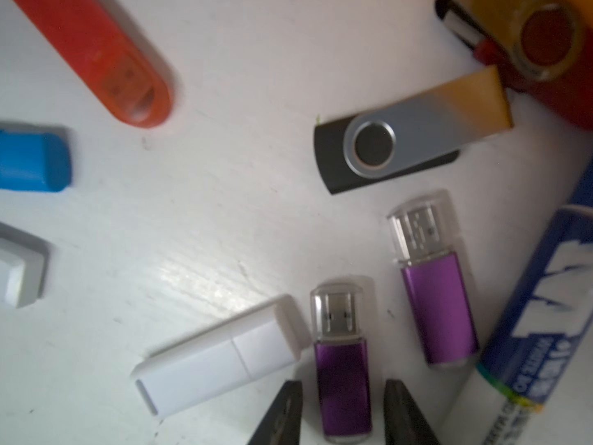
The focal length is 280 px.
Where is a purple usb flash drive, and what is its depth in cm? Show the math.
Position in the image: (341, 348)
Opposite edges: (334, 283), (349, 443)
Span in the image = √((349 − 334)² + (443 − 283)²) = 161 px
Actual span ≈ 5.2 cm
Depth = focal length × actual span / span in the image = 280 × 5.2 / 161 = 9.0 cm
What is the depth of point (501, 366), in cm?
8.0
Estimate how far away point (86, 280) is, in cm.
9.8
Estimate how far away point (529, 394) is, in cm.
7.5
